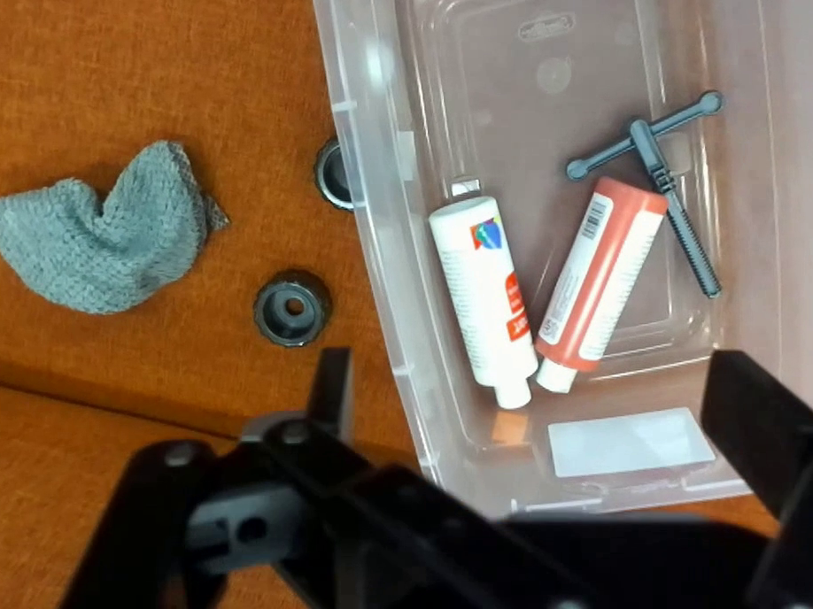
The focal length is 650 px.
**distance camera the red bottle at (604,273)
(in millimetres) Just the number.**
468

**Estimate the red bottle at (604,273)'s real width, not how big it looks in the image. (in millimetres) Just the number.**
52

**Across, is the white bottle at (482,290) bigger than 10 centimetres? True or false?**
false

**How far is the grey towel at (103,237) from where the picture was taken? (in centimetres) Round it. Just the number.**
48

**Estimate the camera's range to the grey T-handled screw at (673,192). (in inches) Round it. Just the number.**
19

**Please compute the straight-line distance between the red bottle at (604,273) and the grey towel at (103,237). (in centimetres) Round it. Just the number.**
37

